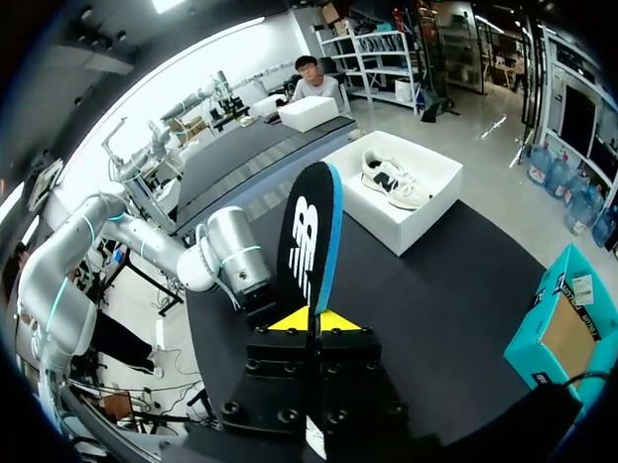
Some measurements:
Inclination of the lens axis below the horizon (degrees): 46
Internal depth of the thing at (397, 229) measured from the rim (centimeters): 14
